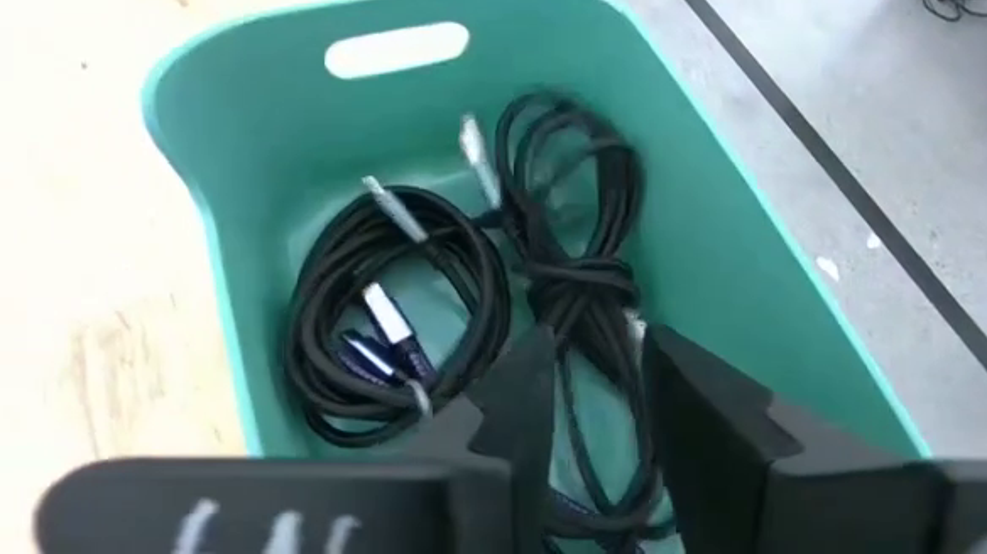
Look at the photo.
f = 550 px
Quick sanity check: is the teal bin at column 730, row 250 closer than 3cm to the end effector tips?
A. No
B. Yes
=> A. No
